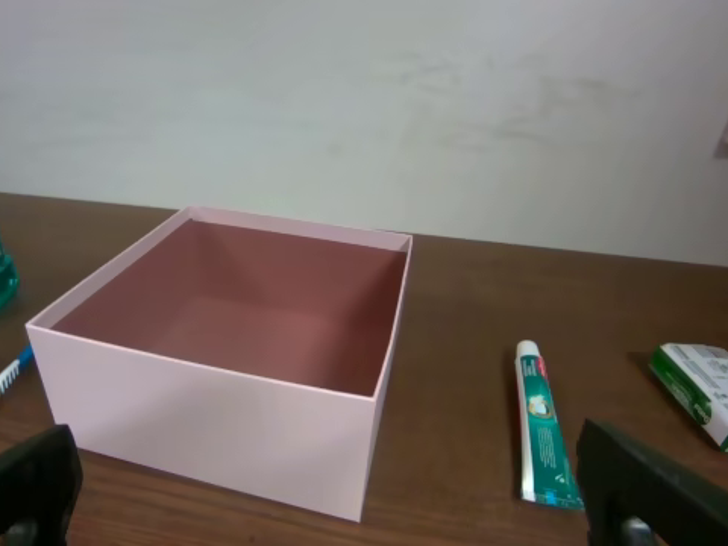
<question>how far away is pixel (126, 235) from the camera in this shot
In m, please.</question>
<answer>0.560 meters</answer>
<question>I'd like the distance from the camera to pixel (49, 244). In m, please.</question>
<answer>0.523 meters</answer>
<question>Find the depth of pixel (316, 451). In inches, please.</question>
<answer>9.8 inches</answer>
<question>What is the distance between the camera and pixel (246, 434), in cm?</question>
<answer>25.1 centimeters</answer>
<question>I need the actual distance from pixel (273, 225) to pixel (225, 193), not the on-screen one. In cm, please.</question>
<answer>25.7 centimeters</answer>
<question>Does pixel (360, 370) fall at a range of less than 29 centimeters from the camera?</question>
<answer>no</answer>
